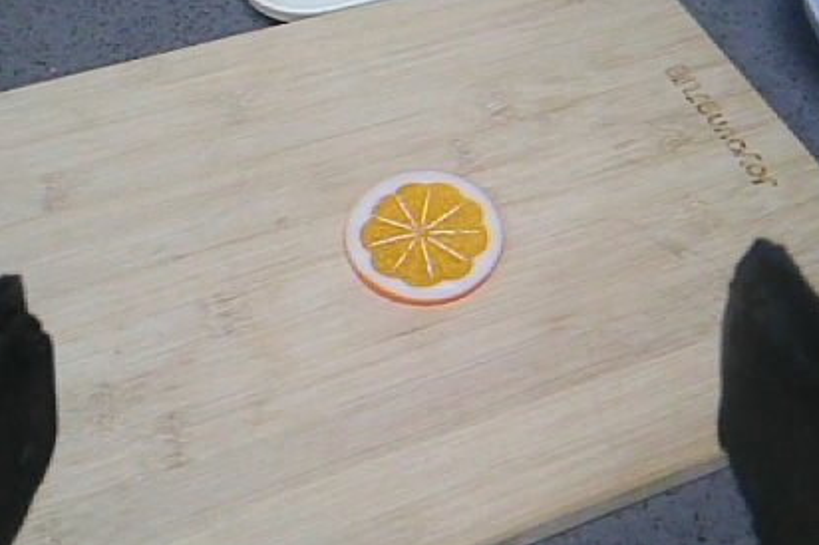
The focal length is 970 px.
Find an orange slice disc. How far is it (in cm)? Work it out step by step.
Location: (422, 231)
Endpoints: (346, 237), (501, 237)
Size in the image = 501 - 346 = 155 px
Actual size: about 5.6 cm
Depth = focal length * actual size / size in the image = 970 * 5.6 / 155 = 35.0 cm
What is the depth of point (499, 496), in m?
0.293
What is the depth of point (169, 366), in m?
0.320
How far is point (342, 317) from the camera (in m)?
0.333
